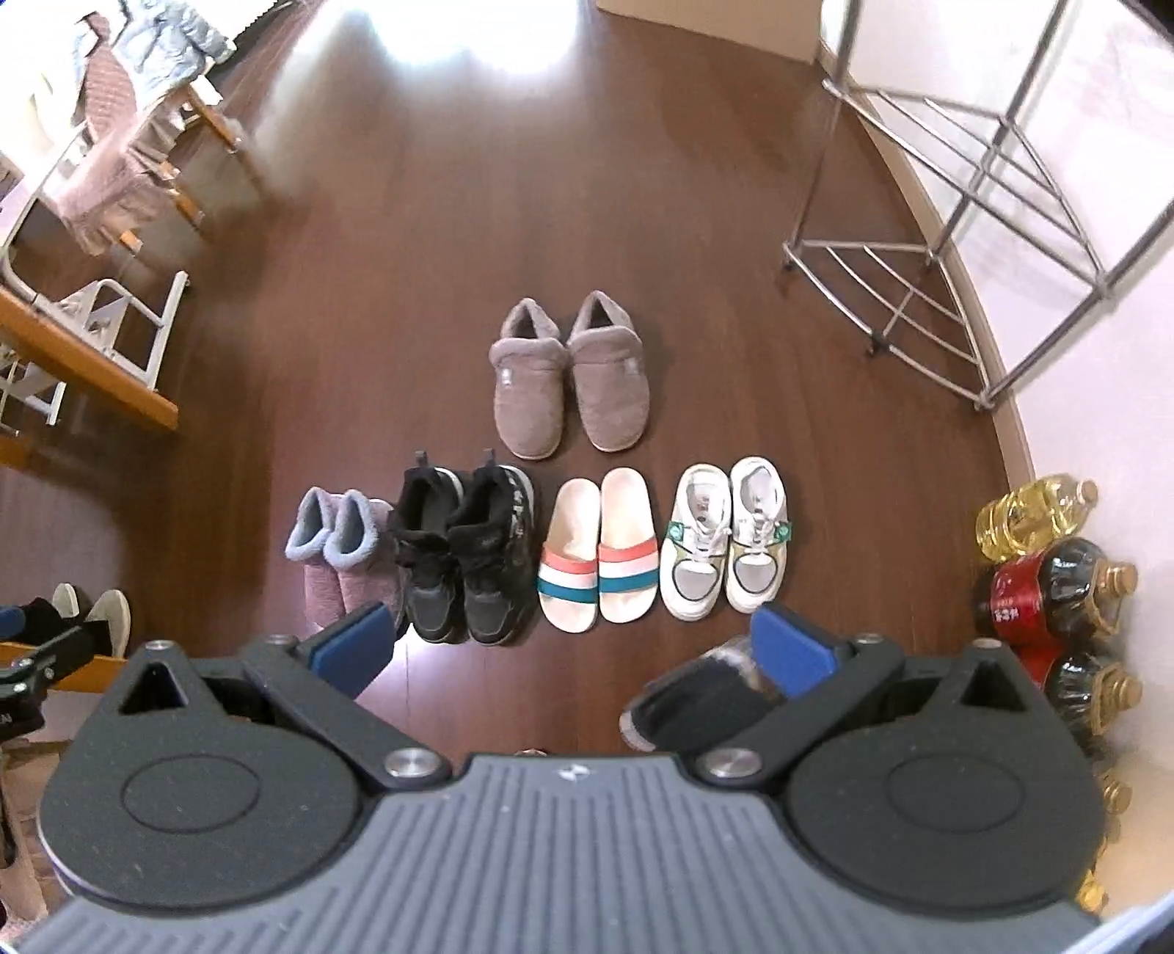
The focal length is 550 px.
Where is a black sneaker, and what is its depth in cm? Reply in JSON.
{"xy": [491, 531], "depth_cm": 75.6}
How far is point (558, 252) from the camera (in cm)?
105.9
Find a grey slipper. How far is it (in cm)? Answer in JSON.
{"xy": [605, 346], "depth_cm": 86.3}
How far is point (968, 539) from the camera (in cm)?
79.3
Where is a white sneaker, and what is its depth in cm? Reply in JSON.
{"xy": [760, 498], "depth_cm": 80.6}
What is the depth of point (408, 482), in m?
0.828
